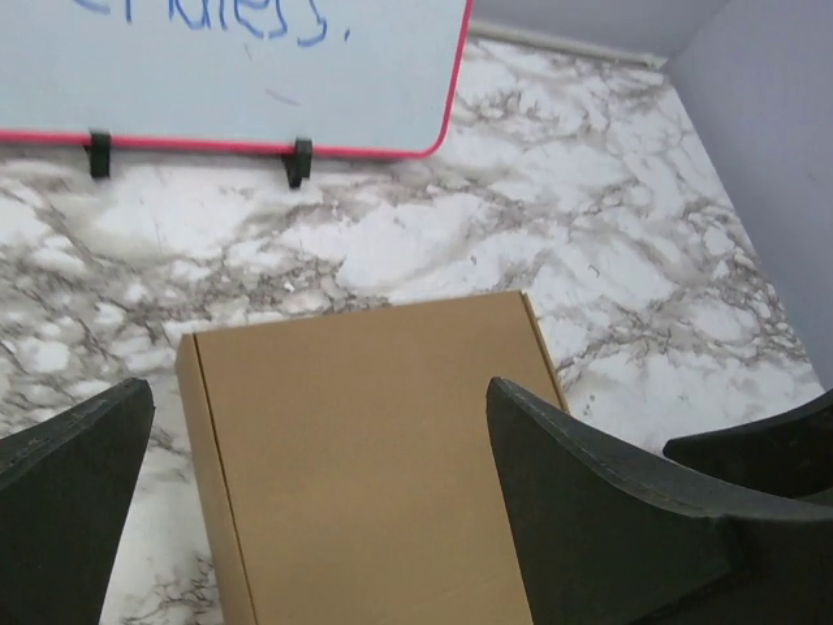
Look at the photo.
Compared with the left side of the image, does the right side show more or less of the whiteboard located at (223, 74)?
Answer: Less
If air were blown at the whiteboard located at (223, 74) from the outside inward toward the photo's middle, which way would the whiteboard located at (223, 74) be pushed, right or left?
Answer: Right
